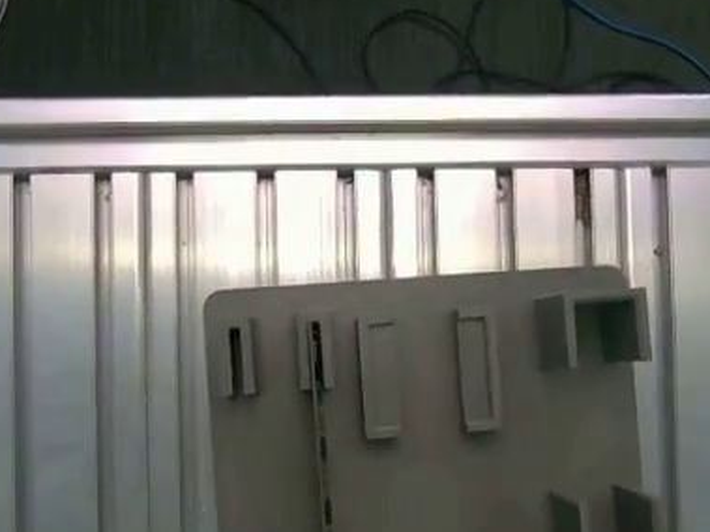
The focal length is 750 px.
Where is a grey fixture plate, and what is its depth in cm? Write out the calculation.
Location: (476, 392)
Endpoints: (217, 498), (640, 471)
Size in the image = √((640 - 217)² + (498 - 471)²) = 424 px
Real size ≈ 20.5 cm
Distance = focal length × real size / size in the image = 750 × 20.5 / 424 = 36.3 cm
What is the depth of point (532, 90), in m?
1.21
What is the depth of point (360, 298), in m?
0.36
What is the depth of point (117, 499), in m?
0.36
